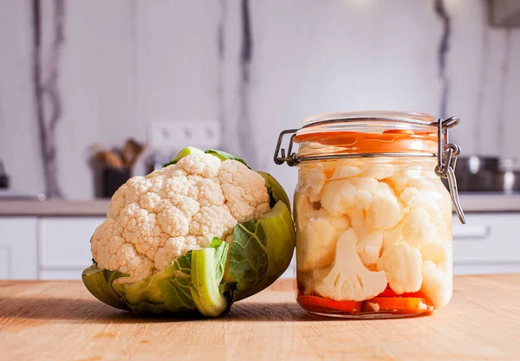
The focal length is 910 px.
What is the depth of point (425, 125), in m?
0.637
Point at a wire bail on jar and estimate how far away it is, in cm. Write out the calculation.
Position in the image: (440, 169)
Edge pixels: (277, 146), (456, 162)
Span in pixels = √((456 − 277)² + (162 − 146)²) = 180 px
Physical span ≈ 12.6 cm
Depth = focal length × physical span / span in pixels = 910 × 12.6 / 180 = 63.7 cm
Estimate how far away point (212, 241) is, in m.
0.626
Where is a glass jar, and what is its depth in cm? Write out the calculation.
Position in the image: (373, 212)
Edge pixels: (370, 112), (375, 316)
Span in pixels = √((375 − 370)² + (316 − 112)²) = 204 px
Physical span ≈ 14.0 cm
Depth = focal length × physical span / span in pixels = 910 × 14.0 / 204 = 62.5 cm
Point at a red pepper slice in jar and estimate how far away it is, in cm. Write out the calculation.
Position in the image: (398, 305)
Edge pixels: (364, 305), (434, 307)
Span in pixels = √((434 − 364)² + (307 − 305)²) = 70 px
Physical span ≈ 4.8 cm
Depth = focal length × physical span / span in pixels = 910 × 4.8 / 70 = 62.4 cm
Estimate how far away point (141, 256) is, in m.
0.637
